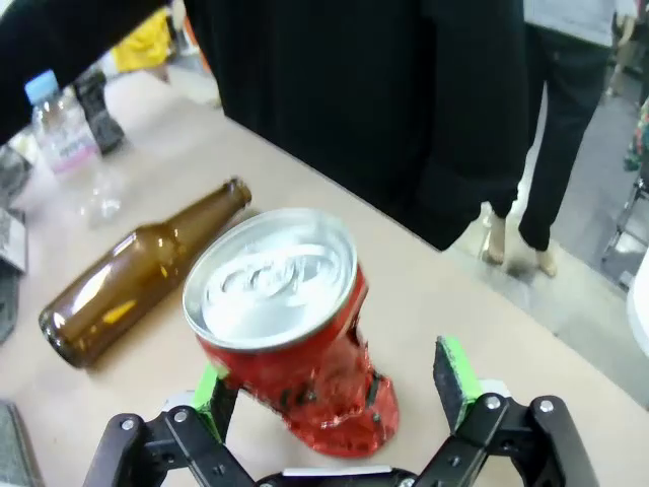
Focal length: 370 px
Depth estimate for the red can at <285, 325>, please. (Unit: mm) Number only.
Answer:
93
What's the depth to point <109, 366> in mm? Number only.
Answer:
233
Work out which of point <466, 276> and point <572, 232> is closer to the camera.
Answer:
point <466, 276>
